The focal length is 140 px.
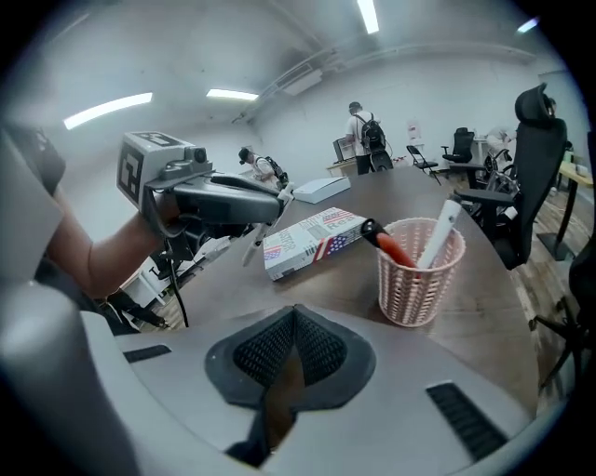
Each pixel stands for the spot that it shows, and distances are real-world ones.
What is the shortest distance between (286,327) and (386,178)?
859mm

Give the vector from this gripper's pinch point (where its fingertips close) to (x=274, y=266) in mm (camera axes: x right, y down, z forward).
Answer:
(-39, 11, 176)

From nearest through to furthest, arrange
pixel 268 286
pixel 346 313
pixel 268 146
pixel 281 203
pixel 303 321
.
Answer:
pixel 303 321 → pixel 281 203 → pixel 346 313 → pixel 268 286 → pixel 268 146

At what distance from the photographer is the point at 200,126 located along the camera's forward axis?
2668mm

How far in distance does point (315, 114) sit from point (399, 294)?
4.277 meters

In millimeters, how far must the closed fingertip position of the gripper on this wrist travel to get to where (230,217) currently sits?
90

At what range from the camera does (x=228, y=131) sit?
10.853ft

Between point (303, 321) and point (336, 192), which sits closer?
point (303, 321)

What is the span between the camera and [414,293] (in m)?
0.098

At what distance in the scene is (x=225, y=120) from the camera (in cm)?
311.7

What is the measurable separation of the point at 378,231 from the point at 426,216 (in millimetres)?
315

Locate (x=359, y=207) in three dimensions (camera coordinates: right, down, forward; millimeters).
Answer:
(221, -96, 462)

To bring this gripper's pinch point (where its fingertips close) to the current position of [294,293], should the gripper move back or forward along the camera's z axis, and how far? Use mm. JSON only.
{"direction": "forward", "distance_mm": 140}

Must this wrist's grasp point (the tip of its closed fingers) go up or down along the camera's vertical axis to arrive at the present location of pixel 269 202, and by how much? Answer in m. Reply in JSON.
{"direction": "up", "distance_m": 0.083}

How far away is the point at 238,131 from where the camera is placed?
3563 mm

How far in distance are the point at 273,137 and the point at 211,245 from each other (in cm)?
362.0

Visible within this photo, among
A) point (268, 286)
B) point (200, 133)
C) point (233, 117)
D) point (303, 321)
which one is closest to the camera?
point (303, 321)

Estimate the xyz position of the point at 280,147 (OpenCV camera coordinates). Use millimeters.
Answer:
(-485, -2680, 3861)

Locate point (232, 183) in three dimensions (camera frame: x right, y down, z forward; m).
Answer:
(-0.081, -0.065, 0.163)

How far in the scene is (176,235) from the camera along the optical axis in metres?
0.128

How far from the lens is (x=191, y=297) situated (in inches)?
13.67

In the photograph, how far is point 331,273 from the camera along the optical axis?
0.840 feet

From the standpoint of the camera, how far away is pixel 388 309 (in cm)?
13.7

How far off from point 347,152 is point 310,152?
1175 millimetres

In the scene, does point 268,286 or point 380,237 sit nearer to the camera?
point 380,237

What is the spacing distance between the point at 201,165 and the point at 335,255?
285 mm

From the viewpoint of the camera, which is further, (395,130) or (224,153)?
(224,153)
